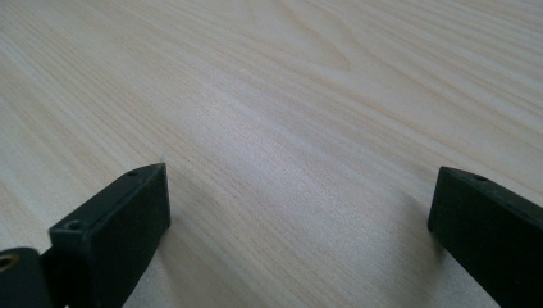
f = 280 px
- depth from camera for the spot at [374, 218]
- Maybe 0.100 m.
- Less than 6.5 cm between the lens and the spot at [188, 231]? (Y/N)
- N
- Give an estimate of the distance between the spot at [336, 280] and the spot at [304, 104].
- I'd say 0.071 m.
